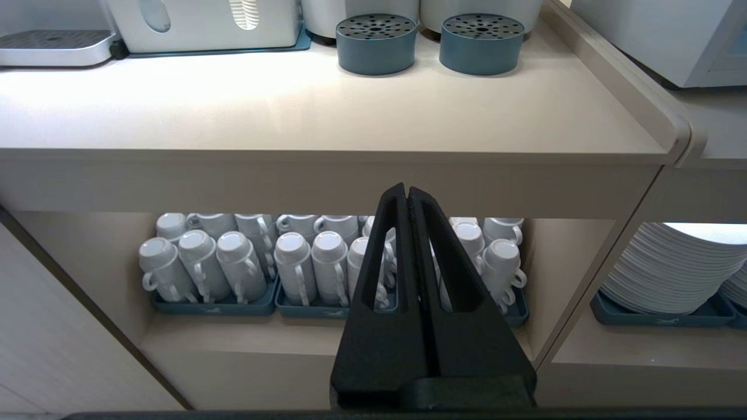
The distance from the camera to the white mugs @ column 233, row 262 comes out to 30.2 in.
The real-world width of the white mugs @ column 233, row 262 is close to 2.9 in.
